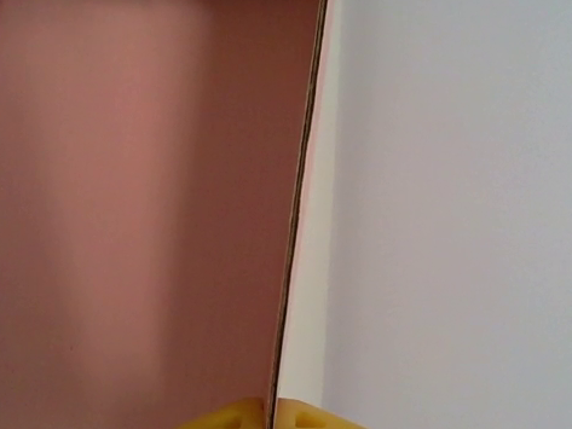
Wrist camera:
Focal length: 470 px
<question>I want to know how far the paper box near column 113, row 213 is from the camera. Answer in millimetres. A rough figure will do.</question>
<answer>approx. 116 millimeters</answer>
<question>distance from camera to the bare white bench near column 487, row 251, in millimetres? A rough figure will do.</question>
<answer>approx. 524 millimeters</answer>
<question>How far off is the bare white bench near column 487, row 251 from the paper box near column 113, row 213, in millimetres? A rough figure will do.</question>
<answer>approx. 487 millimeters</answer>
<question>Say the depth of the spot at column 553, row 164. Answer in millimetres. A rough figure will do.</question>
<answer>approx. 489 millimeters</answer>
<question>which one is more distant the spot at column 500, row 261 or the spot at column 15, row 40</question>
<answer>the spot at column 500, row 261</answer>
